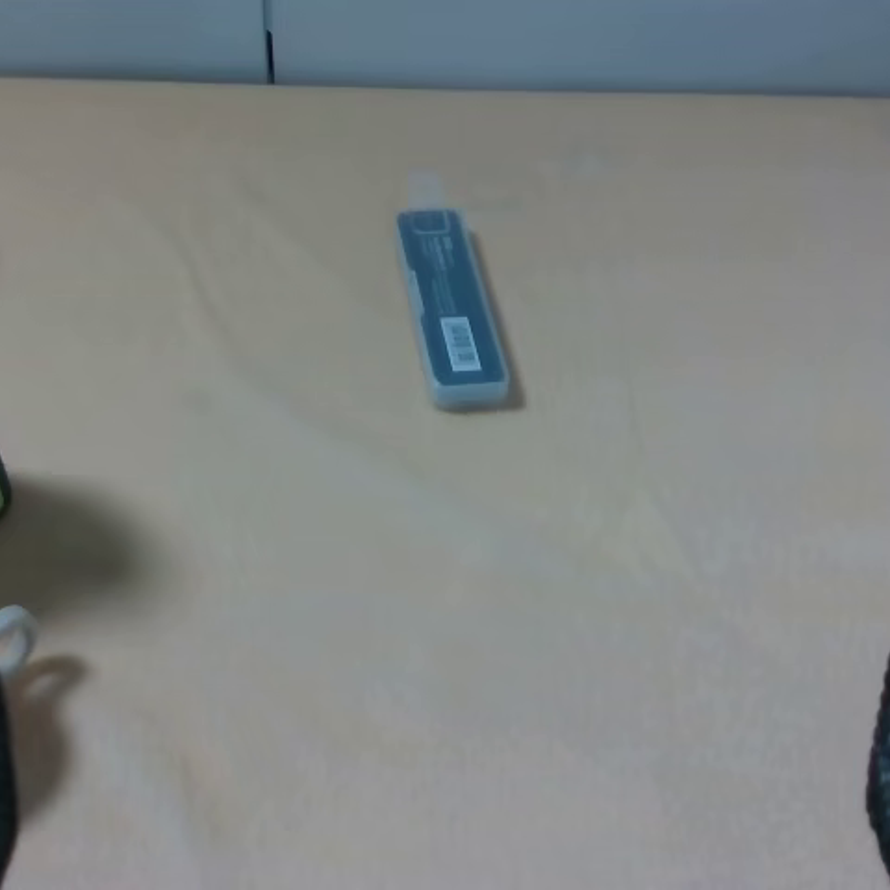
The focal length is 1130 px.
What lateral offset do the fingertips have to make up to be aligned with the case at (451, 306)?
Right by 2.8cm

